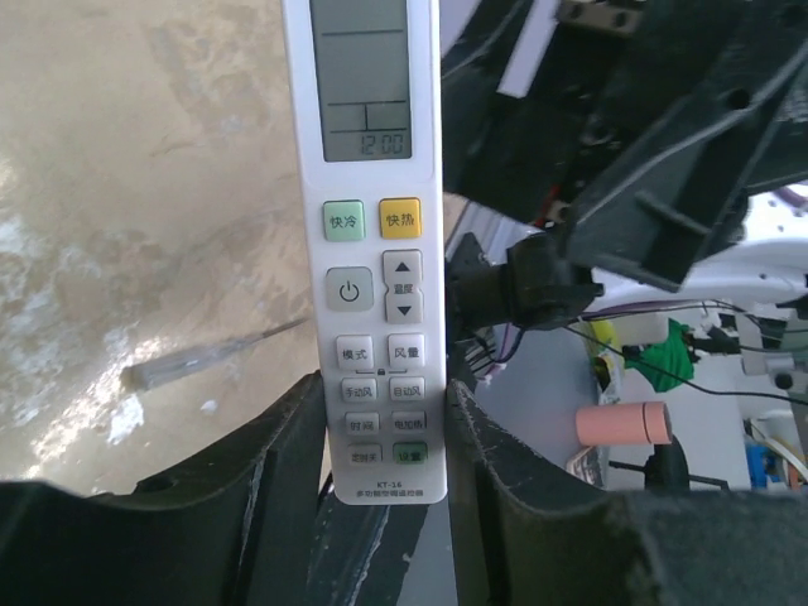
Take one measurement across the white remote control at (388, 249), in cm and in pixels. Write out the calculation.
Actual size ≈ 3.4 cm
Endpoints: (309, 254), (443, 247)
Size in pixels = √((443 - 309)² + (254 - 247)²) = 134 px
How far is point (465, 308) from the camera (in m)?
0.518
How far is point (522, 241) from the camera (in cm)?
47.4
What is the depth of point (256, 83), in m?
0.368
